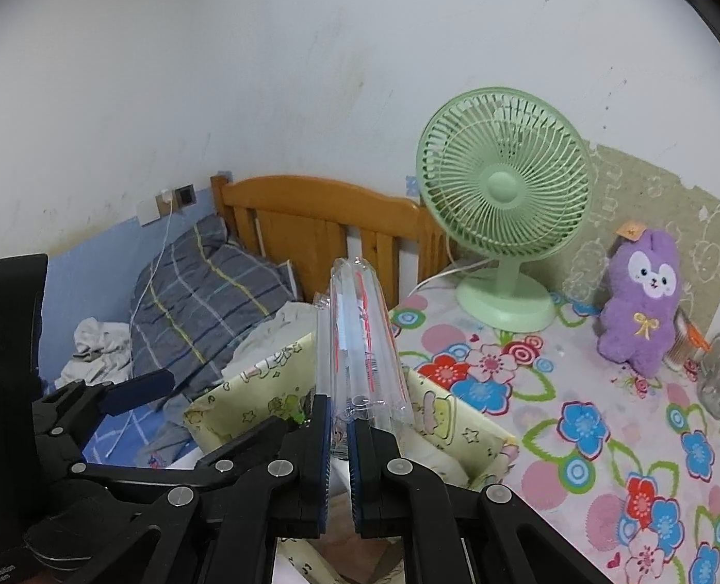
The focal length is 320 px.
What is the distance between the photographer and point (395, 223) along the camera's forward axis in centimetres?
67.3

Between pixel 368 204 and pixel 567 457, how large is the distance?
0.612 m

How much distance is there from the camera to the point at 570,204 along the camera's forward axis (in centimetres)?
28.8

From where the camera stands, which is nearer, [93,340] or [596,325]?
[596,325]

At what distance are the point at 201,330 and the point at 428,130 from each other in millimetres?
718

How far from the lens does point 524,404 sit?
1.026 feet

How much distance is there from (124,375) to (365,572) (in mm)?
934

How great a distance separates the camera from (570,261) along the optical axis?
48.4 cm

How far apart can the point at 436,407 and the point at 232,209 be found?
3.700 ft

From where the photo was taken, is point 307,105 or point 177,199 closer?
point 307,105

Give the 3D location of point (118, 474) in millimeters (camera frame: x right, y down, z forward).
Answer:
(-91, 67, 79)

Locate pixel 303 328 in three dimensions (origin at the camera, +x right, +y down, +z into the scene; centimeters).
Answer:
(-10.6, 6.9, 58.6)

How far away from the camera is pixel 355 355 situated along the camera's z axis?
0.137 meters

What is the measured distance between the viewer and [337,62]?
598 millimetres

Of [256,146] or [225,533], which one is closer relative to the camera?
[225,533]

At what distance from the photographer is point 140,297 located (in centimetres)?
86.4

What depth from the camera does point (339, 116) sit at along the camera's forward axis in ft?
2.201

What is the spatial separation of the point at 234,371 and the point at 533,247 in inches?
19.23

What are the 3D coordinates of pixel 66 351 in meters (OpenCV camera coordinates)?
(-1.006, 0.175, 0.727)

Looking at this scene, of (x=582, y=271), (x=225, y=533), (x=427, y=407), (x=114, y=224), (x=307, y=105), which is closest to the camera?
(x=225, y=533)

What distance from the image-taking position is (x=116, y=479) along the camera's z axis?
3.00 inches

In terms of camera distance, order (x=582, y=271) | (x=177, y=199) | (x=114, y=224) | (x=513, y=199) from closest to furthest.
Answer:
(x=513, y=199)
(x=582, y=271)
(x=114, y=224)
(x=177, y=199)

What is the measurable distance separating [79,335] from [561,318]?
1295 mm
